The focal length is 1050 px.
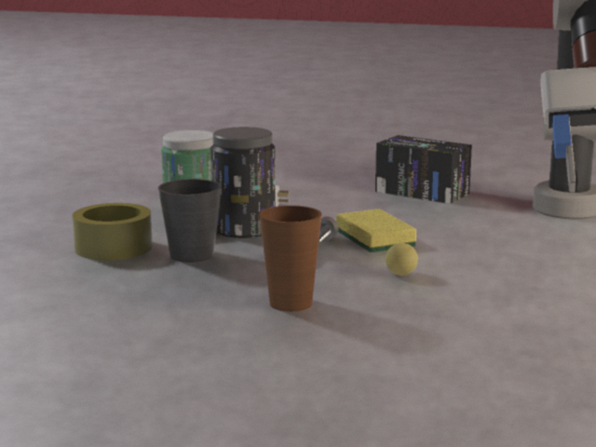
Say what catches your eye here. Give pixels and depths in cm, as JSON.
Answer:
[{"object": "box", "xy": [423, 169], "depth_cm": 161.1}, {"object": "cup", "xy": [190, 218], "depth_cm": 131.7}]

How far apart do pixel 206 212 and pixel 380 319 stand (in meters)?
0.29

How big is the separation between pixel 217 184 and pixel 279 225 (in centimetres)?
23.7

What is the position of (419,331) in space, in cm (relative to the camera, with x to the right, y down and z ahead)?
(13.0, 11.6, 112.3)

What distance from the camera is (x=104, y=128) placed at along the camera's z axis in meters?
2.14

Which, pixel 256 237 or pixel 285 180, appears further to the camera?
pixel 285 180

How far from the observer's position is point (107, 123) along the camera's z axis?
2.19 meters

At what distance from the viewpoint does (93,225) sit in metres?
1.34

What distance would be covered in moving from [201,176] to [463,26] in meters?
2.53

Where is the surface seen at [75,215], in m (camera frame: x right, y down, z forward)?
(-0.290, -0.010, 1.375)

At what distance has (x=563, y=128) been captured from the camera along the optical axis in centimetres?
113.0

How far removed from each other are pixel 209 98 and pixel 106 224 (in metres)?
1.18

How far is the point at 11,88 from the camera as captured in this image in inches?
102.57

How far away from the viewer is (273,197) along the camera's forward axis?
1446mm

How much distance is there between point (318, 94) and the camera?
252.4cm

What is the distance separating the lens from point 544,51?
3249 millimetres

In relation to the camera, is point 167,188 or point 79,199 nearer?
point 167,188

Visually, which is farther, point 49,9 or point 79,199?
point 49,9
